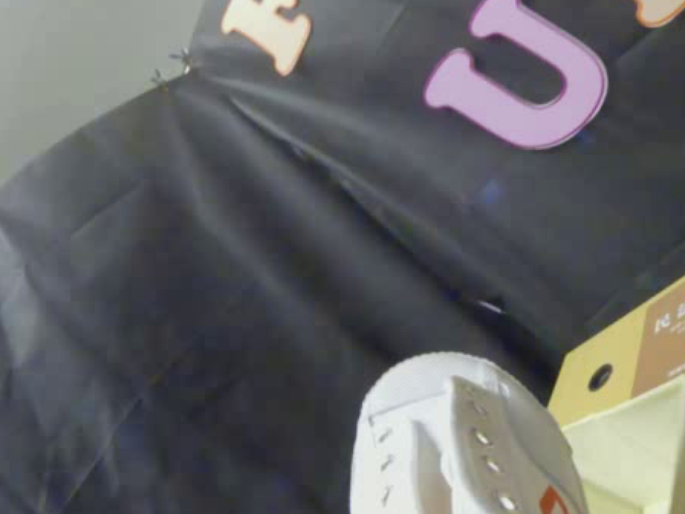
Q1. Does the spot at pixel x=248, y=132 fall at a range of less than 20 inches from the camera?
A. No
B. Yes
A1. A. No

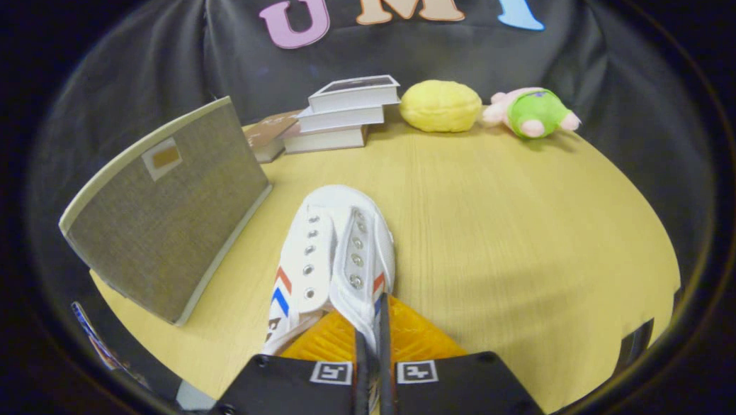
Q2. Does the table @ x=519, y=244 fall at a range of less than 4 inches from the camera?
A. Yes
B. No
A2. B. No

